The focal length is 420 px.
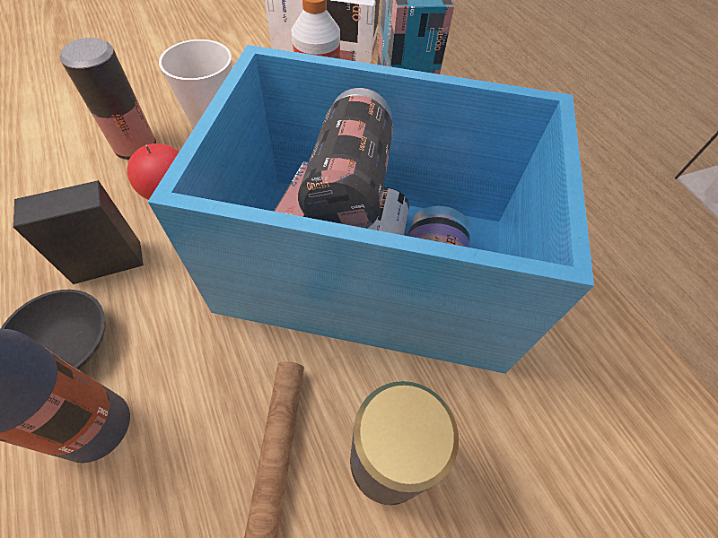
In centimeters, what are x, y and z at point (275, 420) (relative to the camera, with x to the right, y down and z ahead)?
(-7.0, 12.7, 35.5)

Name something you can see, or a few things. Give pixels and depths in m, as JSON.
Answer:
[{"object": "can", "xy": [107, 94], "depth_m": 0.464}, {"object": "bowl", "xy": [62, 324], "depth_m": 0.417}, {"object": "jar", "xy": [349, 160], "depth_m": 0.298}, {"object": "box", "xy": [78, 231], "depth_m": 0.392}]

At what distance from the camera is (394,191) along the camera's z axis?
45.9 centimetres

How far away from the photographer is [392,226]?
436mm

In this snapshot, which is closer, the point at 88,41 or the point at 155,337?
the point at 155,337

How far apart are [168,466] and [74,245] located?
22.4cm

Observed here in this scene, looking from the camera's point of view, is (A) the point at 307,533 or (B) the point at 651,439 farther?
(B) the point at 651,439

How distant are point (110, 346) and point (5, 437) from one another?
14.9 centimetres

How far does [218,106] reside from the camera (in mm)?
348

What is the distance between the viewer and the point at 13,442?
0.278 m

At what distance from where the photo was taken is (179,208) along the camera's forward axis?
0.289 m

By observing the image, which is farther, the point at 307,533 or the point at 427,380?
the point at 427,380

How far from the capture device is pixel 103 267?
441mm

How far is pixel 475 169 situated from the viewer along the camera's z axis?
1.478 feet

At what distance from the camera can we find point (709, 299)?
1204 mm

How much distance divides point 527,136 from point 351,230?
229mm

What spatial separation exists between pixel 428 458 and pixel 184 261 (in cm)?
24.3

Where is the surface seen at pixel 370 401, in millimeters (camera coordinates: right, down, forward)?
(7, 85, 271)
